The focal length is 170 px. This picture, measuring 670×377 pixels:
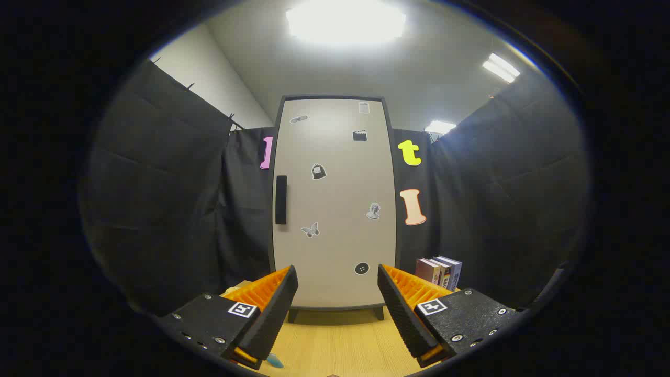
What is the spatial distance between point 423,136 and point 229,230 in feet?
6.116

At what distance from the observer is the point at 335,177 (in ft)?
1.483

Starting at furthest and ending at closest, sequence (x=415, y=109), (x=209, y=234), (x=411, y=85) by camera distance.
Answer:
(x=415, y=109), (x=411, y=85), (x=209, y=234)

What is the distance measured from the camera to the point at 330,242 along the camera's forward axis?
16.75 inches

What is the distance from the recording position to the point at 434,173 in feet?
4.042

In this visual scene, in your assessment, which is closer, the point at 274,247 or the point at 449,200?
the point at 274,247

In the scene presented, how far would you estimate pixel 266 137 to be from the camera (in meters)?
1.345

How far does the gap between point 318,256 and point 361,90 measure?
248.5 cm

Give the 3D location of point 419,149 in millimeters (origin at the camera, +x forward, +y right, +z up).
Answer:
(1387, 727, 476)

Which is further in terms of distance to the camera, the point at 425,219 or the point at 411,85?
the point at 411,85

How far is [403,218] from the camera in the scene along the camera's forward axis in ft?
3.976

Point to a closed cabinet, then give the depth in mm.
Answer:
[335, 201], 443 mm

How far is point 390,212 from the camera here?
44.8cm

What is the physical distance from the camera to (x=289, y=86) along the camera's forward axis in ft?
6.196

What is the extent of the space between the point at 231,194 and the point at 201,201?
0.761 ft

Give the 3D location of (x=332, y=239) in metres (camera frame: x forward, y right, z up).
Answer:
(0.427, -0.018, -0.129)

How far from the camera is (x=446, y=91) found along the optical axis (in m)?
1.631

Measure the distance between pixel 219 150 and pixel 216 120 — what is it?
0.312 metres
